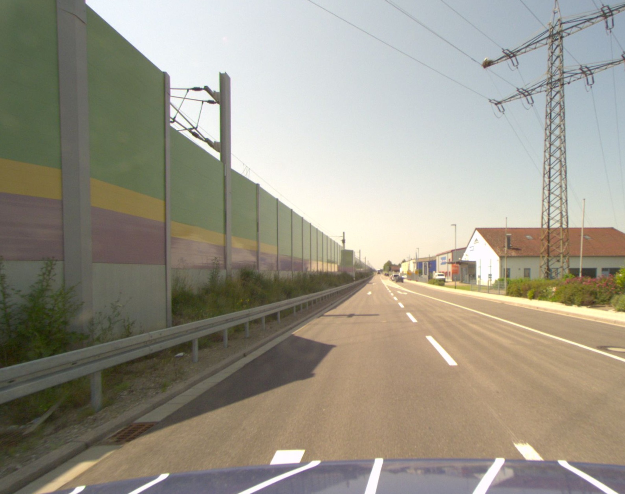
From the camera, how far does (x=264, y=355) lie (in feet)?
26.8

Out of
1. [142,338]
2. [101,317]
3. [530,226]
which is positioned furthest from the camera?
[530,226]

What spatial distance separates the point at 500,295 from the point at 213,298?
2054 cm

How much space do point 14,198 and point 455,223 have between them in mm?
39634

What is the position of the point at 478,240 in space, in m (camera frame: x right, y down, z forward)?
(25.35, -1.05, 50.83)

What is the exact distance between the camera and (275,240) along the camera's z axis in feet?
75.6

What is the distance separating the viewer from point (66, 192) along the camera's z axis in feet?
22.7

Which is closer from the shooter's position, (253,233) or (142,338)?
(142,338)

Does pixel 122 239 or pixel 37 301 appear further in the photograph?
pixel 122 239

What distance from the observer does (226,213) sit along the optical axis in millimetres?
16513

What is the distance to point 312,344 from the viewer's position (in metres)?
9.12

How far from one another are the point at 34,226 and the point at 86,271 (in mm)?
990

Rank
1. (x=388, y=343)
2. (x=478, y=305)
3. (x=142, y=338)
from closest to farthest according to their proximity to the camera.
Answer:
1. (x=142, y=338)
2. (x=388, y=343)
3. (x=478, y=305)

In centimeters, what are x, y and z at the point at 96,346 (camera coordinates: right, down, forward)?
(-348, 170, 662)

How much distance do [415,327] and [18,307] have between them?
874 centimetres

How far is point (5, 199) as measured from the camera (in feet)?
21.0

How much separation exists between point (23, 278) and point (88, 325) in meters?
1.17

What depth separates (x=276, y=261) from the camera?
23033mm

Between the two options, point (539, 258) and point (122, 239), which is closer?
point (122, 239)

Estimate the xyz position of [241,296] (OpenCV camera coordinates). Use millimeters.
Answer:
(-2663, 2033, 14936)

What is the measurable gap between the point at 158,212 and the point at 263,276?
9289mm

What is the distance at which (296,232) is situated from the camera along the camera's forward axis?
2859cm

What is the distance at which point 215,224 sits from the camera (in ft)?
51.0
